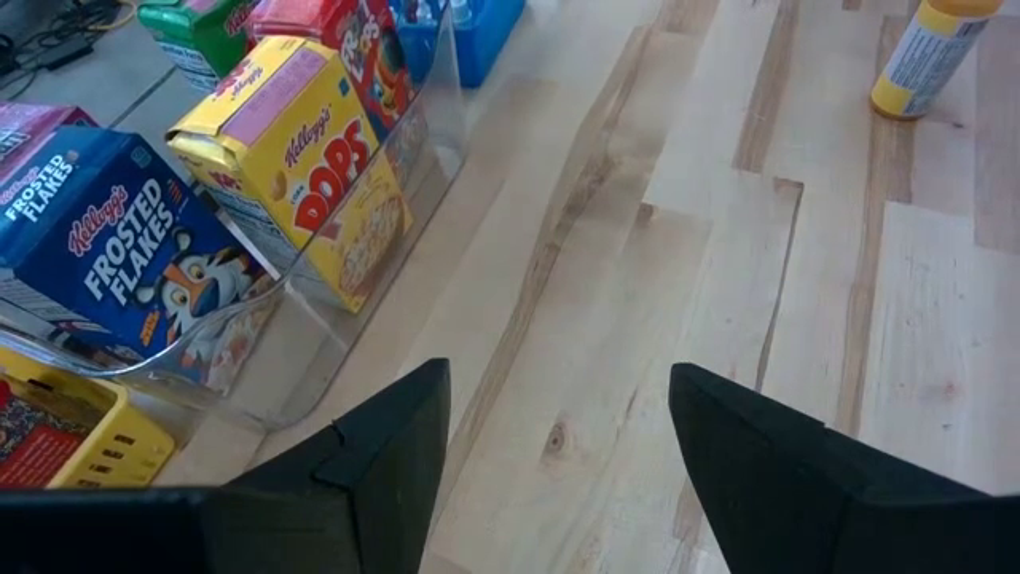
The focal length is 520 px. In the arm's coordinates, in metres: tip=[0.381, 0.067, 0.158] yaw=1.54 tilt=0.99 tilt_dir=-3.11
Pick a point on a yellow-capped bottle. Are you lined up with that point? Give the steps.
Yellow-capped bottle: at (912, 93)
Spot straight below the gripper: (569, 532)
Offset right in the picture ≈ 0.222 m
Offset up in the picture ≈ 0.232 m
Picture right, in the arm's axes = (cos(yaw), sin(yaw)) = (cos(1.54), sin(1.54)) = (0.031, 1.000)
Picture up, in the arm's axes = (-sin(yaw), cos(yaw)) = (-1.000, 0.031)
Move = offset right × picture right + offset up × picture up = 0.222 × (0.031, 1.000) + 0.232 × (-1.000, 0.031) = (-0.225, 0.229) m
Target = tip + move = (0.381, 0.067) + (-0.225, 0.229) = (0.156, 0.296) m
Length of the move = √((-0.225)² + 0.229²) = 0.321 m
Lined up (within 0.02 m)? 0.321 ≥ 0.02, so no
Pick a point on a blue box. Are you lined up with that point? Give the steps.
Blue box: at (125, 262)
Spot straight below the gripper: (569, 532)
Offset right in the picture ≈ -0.179 m
Offset up in the picture ≈ 0.087 m
Picture right, in the arm's axes = (cos(yaw), sin(yaw)) = (cos(1.54), sin(1.54)) = (0.031, 1.000)
Picture up, in the arm's axes = (-sin(yaw), cos(yaw)) = (-1.000, 0.031)
Move = offset right × picture right + offset up × picture up = -0.179 × (0.031, 1.000) + 0.087 × (-1.000, 0.031) = (-0.093, -0.176) m
Target = tip + move = (0.381, 0.067) + (-0.093, -0.176) = (0.288, -0.109) m
Length of the move = √((-0.093)² + (-0.176)²) = 0.199 m
Lined up (within 0.02 m)? 0.199 ≥ 0.02, so no
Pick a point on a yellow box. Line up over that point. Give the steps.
Yellow box: at (274, 142)
Spot straight below the gripper: (569, 532)
Offset right in the picture ≈ -0.110 m
Offset up in the picture ≈ 0.123 m
Picture right, in the arm's axes = (cos(yaw), sin(yaw)) = (cos(1.54), sin(1.54)) = (0.031, 1.000)
Picture up, in the arm's axes = (-sin(yaw), cos(yaw)) = (-1.000, 0.031)
Move = offset right × picture right + offset up × picture up = -0.110 × (0.031, 1.000) + 0.123 × (-1.000, 0.031) = (-0.126, -0.106) m
Target = tip + move = (0.381, 0.067) + (-0.126, -0.106) = (0.255, -0.039) m
Length of the move = √((-0.126)² + (-0.106)²) = 0.165 m
Already lined up (within 0.02 m)? 0.165 ≥ 0.02, so no
